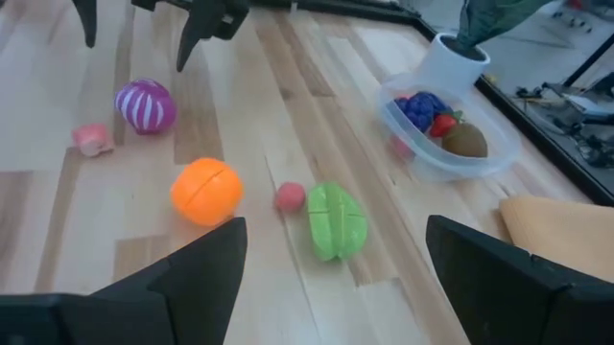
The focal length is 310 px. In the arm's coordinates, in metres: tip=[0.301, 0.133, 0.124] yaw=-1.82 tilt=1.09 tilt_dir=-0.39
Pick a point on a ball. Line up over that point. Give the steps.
Ball: pixel (207, 186)
Where the gripper would land: (267, 333)
Gap right in the picture ≈ -0.059 m
Gap up in the picture ≈ 0.085 m
Picture right, in the arm's axes = (cos(yaw), sin(yaw)) = (cos(-1.82), sin(-1.82)) = (-0.247, -0.969)
Picture up, in the arm's axes = (-sin(yaw), cos(yaw)) = (0.969, -0.247)
Move = gap right × picture right + gap up × picture up = -0.059 × (-0.247, -0.969) + 0.085 × (0.969, -0.247) = (0.097, 0.036) m
Target = tip + move = (0.301, 0.133) + (0.097, 0.036) = (0.398, 0.169) m
Distance to move = √(0.097² + 0.036²) = 0.103 m
Lined up already (within 0.02 m)? 0.103 ≥ 0.02, so no
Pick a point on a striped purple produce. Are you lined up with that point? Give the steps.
Striped purple produce: pixel (146, 105)
Where the gripper would land: (267, 333)
Gap right in the picture ≈ -0.130 m
Gap up in the picture ≈ 0.170 m
Picture right, in the arm's axes = (cos(yaw), sin(yaw)) = (cos(-1.82), sin(-1.82)) = (-0.247, -0.969)
Picture up, in the arm's axes = (-sin(yaw), cos(yaw)) = (0.969, -0.247)
Move = gap right × picture right + gap up × picture up = -0.130 × (-0.247, -0.969) + 0.170 × (0.969, -0.247) = (0.197, 0.084) m
Target = tip + move = (0.301, 0.133) + (0.197, 0.084) = (0.498, 0.217) m
Distance to move = √(0.197² + 0.084²) = 0.214 m
Lined up (within 0.02 m)? 0.214 ≥ 0.02, so no
